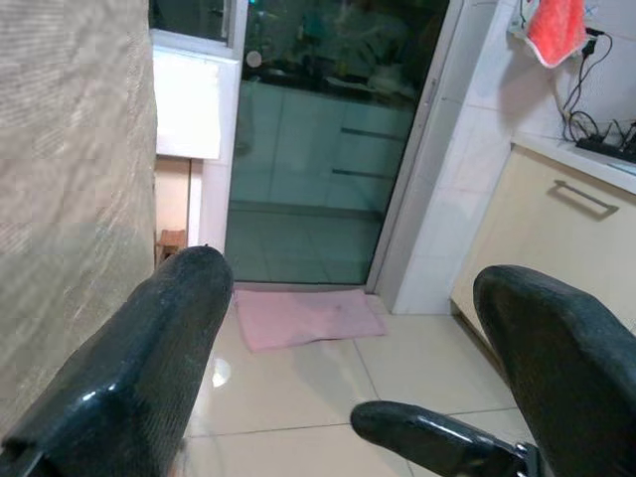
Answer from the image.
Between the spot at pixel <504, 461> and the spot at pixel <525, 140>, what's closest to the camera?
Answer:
the spot at pixel <504, 461>
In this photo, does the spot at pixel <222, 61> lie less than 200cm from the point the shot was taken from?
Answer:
yes
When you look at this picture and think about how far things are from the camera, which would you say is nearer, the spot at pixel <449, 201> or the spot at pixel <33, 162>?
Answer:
the spot at pixel <33, 162>
